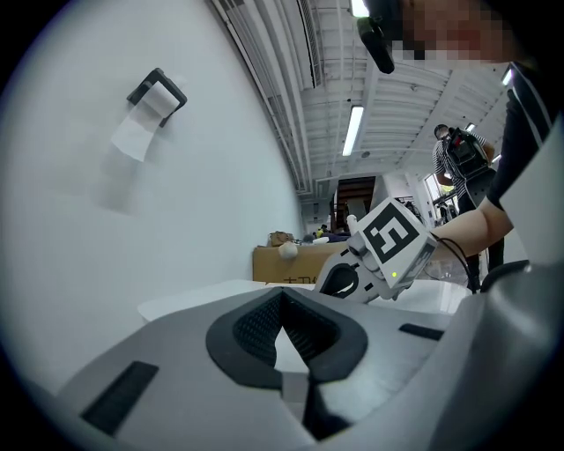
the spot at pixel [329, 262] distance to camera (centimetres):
21.4
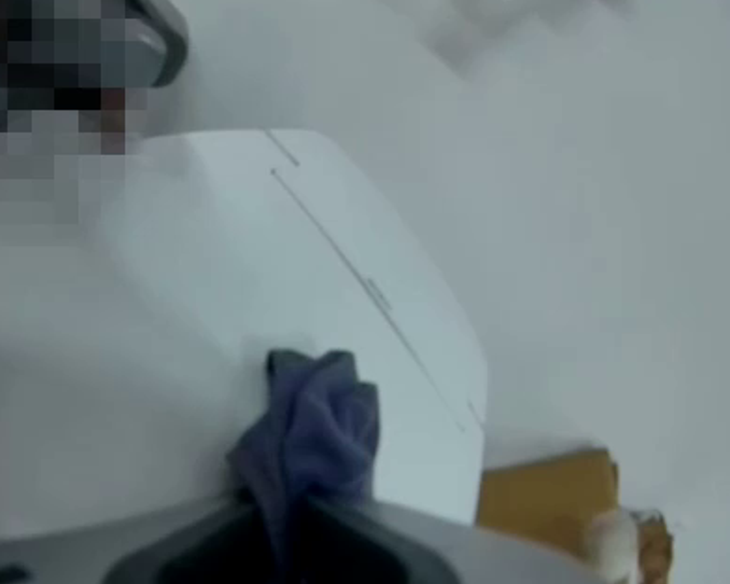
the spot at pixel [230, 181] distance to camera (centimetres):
17.6
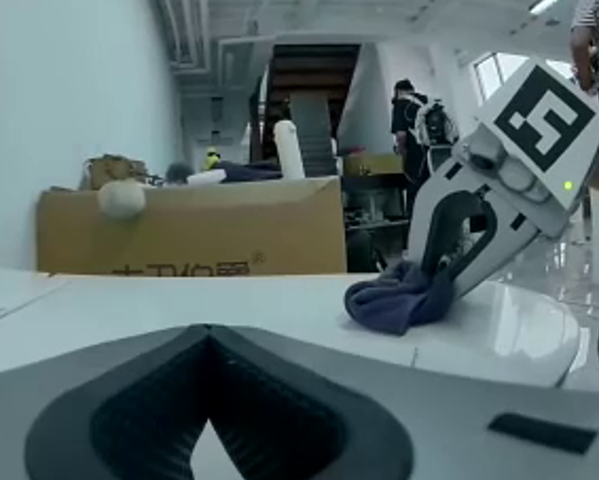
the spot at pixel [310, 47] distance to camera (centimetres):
365.2
